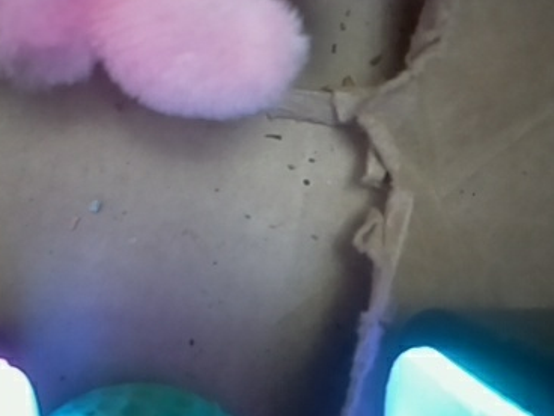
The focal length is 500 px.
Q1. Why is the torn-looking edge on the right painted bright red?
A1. It isn't red; it's brownish.

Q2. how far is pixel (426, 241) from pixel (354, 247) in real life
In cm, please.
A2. 1

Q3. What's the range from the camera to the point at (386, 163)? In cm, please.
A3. 7

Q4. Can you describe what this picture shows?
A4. A close view of a worn brown surface, like cardboard, with a ragged edge, dark specks, a fuzzy pink object, a rounded green object and brightly lit shapes at the bottom corners.

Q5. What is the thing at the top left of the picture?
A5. Something pink and fluffy

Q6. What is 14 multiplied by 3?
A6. 42

